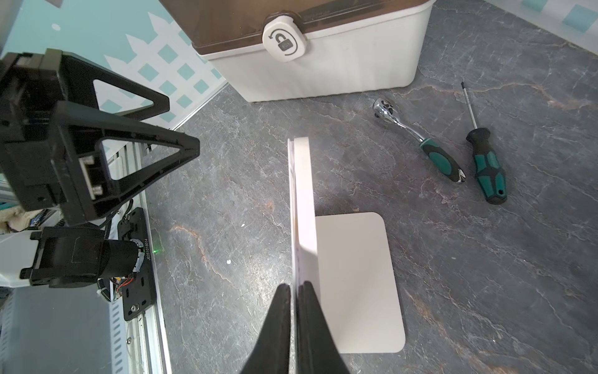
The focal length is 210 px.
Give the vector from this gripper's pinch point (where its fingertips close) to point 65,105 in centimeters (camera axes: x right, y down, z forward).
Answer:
(-12.2, -8.8, 1.5)

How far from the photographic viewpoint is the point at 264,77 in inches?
14.04

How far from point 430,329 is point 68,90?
40.3cm

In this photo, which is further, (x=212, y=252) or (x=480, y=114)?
(x=212, y=252)

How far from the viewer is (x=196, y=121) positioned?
495mm

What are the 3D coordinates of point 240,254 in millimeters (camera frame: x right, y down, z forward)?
(-90, 114, 351)

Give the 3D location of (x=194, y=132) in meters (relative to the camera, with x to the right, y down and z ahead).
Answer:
(-0.230, -0.105, 0.486)

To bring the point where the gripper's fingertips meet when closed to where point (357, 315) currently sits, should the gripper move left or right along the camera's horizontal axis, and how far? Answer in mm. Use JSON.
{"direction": "right", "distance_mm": 80}

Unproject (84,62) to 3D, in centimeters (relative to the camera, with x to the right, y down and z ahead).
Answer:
(-17.6, -9.3, 17.5)

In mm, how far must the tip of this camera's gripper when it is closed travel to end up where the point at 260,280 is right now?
253

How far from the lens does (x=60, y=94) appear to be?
14.5cm

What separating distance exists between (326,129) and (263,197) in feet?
0.511

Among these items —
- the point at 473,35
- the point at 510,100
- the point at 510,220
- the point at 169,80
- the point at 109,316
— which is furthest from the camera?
the point at 169,80

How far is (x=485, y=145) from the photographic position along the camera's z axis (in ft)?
0.827

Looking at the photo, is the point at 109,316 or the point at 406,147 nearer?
the point at 406,147

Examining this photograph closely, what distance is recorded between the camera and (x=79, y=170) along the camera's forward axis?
0.117 meters

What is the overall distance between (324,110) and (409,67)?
13.9 centimetres

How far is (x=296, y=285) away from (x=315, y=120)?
0.322m

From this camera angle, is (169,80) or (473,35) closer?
(473,35)

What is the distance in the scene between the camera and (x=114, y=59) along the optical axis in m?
0.425

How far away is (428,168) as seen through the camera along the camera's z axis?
0.286 m

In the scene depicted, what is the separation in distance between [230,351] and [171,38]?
56.2 centimetres

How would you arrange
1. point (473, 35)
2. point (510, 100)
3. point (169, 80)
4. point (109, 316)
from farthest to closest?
point (169, 80), point (109, 316), point (473, 35), point (510, 100)

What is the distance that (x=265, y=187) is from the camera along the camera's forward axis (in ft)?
1.217

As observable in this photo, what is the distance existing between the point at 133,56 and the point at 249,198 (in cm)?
37.9

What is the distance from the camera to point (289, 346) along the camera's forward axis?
6.5 cm

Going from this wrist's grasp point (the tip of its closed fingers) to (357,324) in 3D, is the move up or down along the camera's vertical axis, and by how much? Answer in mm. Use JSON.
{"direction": "down", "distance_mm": 116}
